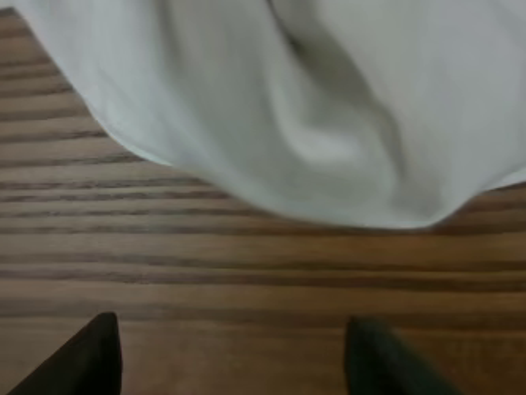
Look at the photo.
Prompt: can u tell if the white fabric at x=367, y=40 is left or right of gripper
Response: right

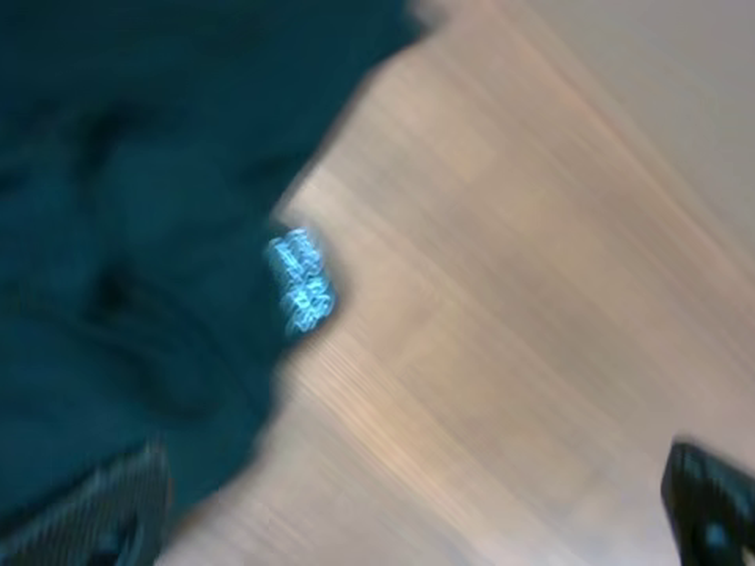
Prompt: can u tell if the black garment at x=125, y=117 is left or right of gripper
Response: left

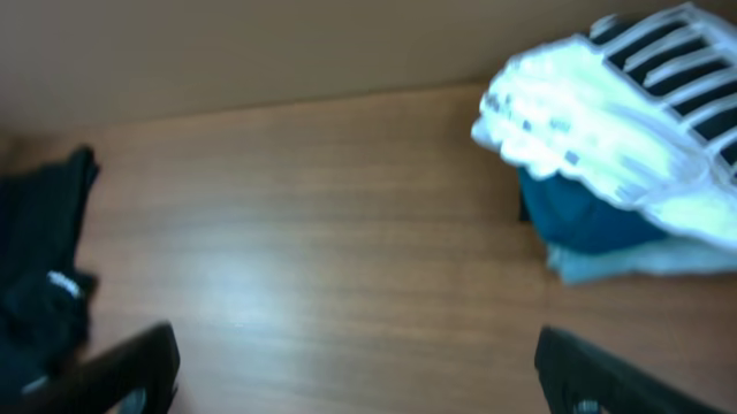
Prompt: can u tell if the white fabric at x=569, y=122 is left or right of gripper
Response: right

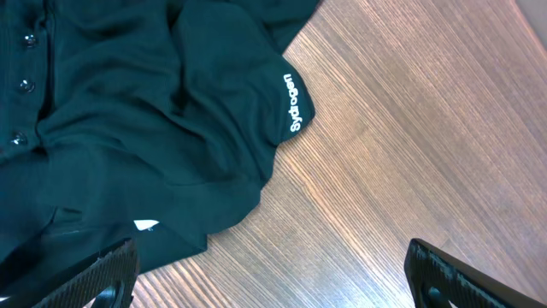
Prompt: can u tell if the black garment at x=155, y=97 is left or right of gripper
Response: left

